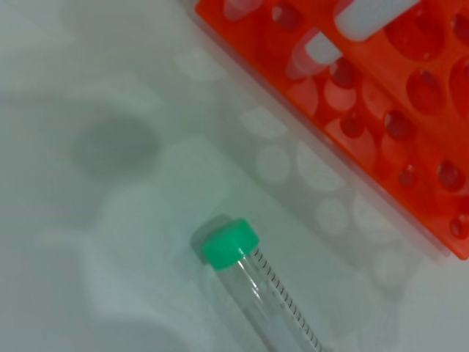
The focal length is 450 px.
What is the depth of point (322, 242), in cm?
19.6
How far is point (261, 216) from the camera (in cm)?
18.9
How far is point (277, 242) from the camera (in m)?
0.189
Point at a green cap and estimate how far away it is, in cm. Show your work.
Pixel: (231, 242)
Edge pixels: (206, 259), (252, 228)
Span in pixels = sqrt((252 - 206)^2 + (259 - 228)^2) = 55 px
Physical span ≈ 2.1 cm
Distance = focal length * physical span / span in pixels = 450 * 2.1 / 55 = 17.2 cm
